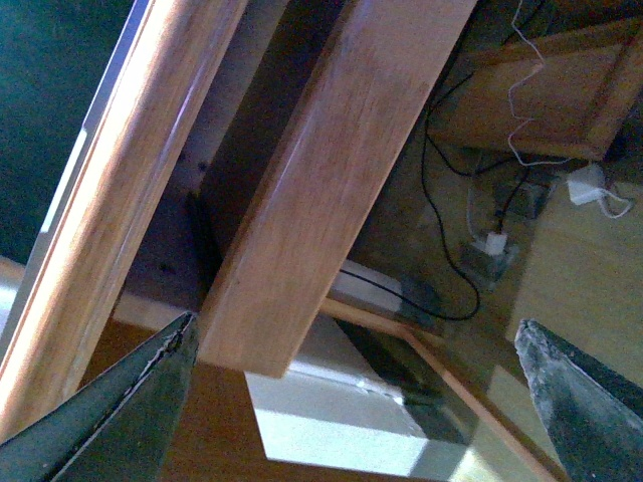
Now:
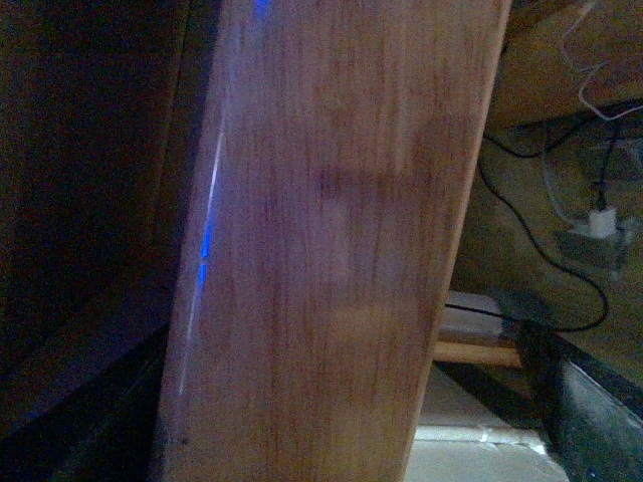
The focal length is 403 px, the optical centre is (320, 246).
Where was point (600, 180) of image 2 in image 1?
[503, 210]
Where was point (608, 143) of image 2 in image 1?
[518, 182]
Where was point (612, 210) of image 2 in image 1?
[504, 235]
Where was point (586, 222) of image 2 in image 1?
[484, 239]
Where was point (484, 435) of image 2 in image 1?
[361, 382]
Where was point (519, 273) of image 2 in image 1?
[426, 267]
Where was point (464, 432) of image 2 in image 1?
[347, 377]
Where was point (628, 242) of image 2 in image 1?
[508, 263]
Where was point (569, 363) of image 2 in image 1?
on the gripper
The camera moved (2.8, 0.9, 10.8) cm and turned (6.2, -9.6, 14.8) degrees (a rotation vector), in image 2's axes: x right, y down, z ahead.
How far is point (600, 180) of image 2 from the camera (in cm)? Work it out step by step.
Match in image 1: (503, 210)
Lens distortion: small
Without the rotation = (503, 210) rotated by (-6.2, 9.6, -14.8) degrees = (577, 193)
Disparity in x = 577 - 600 = -23 px
Pixels from centre = 577 - 320 = 257 px
Depth = (focal length * move right - pixels from centre * move ahead) / disparity = (403 * 2.8 - 257 * 10.8) / (-23) = (1128.4 - 2775.6) / (-23) = -1647.2 / (-23) = 71.6 cm
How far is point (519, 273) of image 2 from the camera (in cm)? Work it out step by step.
Match in image 1: (426, 267)
Lens distortion: small
Without the rotation = (426, 267) rotated by (-6.2, 9.6, -14.8) degrees = (511, 274)
Disparity in x = 511 - 519 = -8 px, too small to triangulate
Depth ~ 84.6 cm
